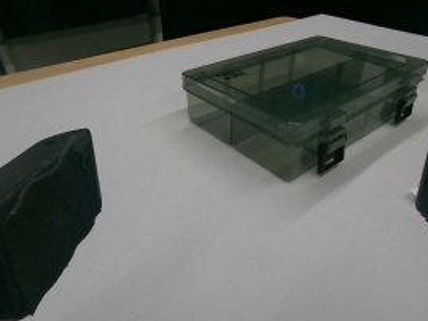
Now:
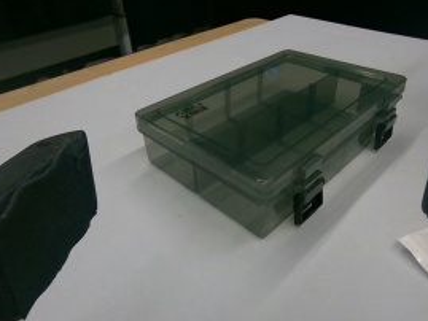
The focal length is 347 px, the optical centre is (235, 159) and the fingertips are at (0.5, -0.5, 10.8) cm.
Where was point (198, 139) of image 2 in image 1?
[237, 94]
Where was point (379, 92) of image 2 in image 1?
[401, 72]
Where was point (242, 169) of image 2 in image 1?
[274, 114]
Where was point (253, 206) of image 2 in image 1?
[283, 152]
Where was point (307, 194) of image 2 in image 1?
[331, 145]
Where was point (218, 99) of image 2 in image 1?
[254, 72]
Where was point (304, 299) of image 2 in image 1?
[323, 227]
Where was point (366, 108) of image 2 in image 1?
[390, 80]
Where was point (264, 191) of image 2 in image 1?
[294, 133]
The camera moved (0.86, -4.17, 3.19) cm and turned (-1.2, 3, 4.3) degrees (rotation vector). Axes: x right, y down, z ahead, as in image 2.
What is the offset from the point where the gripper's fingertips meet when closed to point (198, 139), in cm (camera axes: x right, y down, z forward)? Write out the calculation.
Same point in image 1: (237, 94)
Lens distortion: small
With the camera's turn undone = (237, 94) rotated by (1.2, -3, -4.3) degrees = (214, 87)
Disparity in y = 87 − 139 = -52 px
Pixels from centre = 87 − 159 = -72 px
Depth = (focal length × move down − pixels from centre × move ahead) / disparity = (347 × (-4.17) − (-72) × 3.19) / (-52) = (-1446.99 − (-229.68)) / (-52) = -1217.31 / (-52) = 23.4 cm
Right of the camera = (x − centre x) × depth / focal length = (198 − 235) × 23.4 / 347 = -2.5 cm
Down from the camera = (y − centre y) × depth / focal length = (139 − 159) × 23.4 / 347 = -1.3 cm
From the fingertips = (right, down, depth) − fingertips = (-2.5, -1.3, 23.4) − (0.5, -0.5, 10.8) = (-3.0, -0.8, 12.6) cm
Between the fingers? no
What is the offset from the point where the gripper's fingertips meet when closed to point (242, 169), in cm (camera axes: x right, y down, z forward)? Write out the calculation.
Same point in image 1: (274, 114)
Lens distortion: small
With the camera's turn undone = (274, 114) rotated by (1.2, -3, -4.3) degrees = (252, 105)
Disparity in y = 105 − 169 = -64 px
Pixels from centre = 105 − 159 = -54 px
Depth = (focal length × move down − pixels from centre × move ahead) / disparity = (347 × (-4.17) − (-54) × 3.19) / (-64) = (-1446.99 − (-172.26)) / (-64) = -1274.73 / (-64) = 19.9 cm
Right of the camera = (x − centre x) × depth / focal length = (242 − 235) × 19.9 / 347 = 0.4 cm
Down from the camera = (y − centre y) × depth / focal length = (169 − 159) × 19.9 / 347 = 0.6 cm
From the fingertips = (right, down, depth) − fingertips = (0.4, 0.6, 19.9) − (0.5, -0.5, 10.8) = (-0.1, 1.1, 9.1) cm
Between the fingers? no
